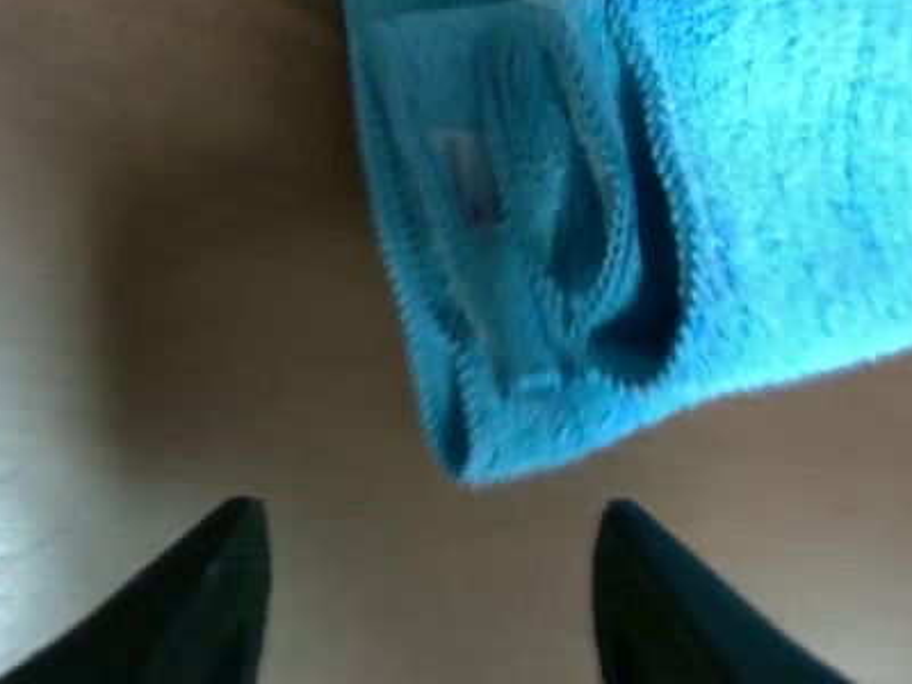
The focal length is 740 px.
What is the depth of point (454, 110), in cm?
13.5
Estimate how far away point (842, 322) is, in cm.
14.8
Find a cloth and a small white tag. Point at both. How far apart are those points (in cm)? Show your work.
Cloth: at (685, 49), depth: about 13.1 cm
Small white tag: at (461, 156), depth: about 13.5 cm
Difference across the image: about 4.4 cm
Depth difference = 13.5 - 13.1 = 0.4 cm
Straight-line distance = sqrt(difference across the image^2 + depth difference^2) = sqrt(4.4^2 + 0.4^2) = 4.4 cm
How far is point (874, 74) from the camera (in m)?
0.15
